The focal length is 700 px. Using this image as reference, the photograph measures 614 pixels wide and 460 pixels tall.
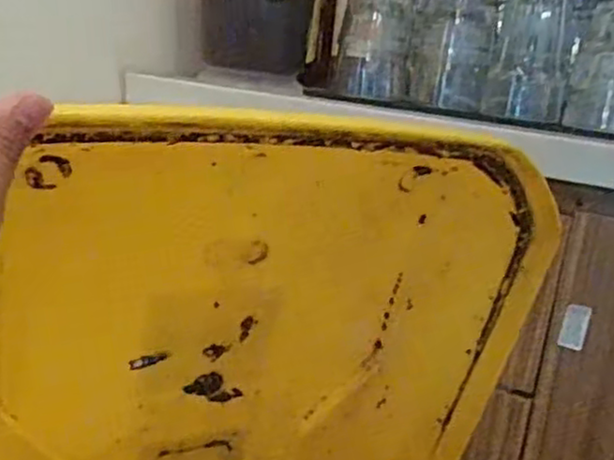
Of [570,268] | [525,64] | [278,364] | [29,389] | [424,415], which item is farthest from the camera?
[525,64]

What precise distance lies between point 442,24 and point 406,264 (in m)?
0.404

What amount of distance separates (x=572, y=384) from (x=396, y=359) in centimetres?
27.1

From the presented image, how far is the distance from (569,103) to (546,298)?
207 mm

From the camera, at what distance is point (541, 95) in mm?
750

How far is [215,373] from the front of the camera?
46.6cm

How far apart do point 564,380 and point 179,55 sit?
609 millimetres

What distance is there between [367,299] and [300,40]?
1.615ft

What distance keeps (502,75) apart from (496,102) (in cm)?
2.9

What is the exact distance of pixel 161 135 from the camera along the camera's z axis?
1.051ft

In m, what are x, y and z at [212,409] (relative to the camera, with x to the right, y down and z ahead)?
(-0.065, 0.125, 0.483)

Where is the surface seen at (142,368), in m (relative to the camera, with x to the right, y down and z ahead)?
(-0.102, 0.087, 0.437)

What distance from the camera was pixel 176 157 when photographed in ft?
1.203

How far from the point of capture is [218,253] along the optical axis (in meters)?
0.414

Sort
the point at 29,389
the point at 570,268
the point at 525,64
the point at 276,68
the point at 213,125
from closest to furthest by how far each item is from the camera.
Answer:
the point at 213,125
the point at 29,389
the point at 570,268
the point at 525,64
the point at 276,68

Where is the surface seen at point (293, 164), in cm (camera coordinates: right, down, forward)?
(-0.7, -3.6, 39.9)

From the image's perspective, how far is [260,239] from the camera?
0.420 m

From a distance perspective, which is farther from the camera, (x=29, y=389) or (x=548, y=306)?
(x=548, y=306)

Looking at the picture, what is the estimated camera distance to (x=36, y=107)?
0.266 meters

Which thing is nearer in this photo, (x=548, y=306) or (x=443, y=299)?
(x=443, y=299)

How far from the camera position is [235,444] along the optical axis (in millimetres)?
509

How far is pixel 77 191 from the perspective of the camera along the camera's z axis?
0.355 m
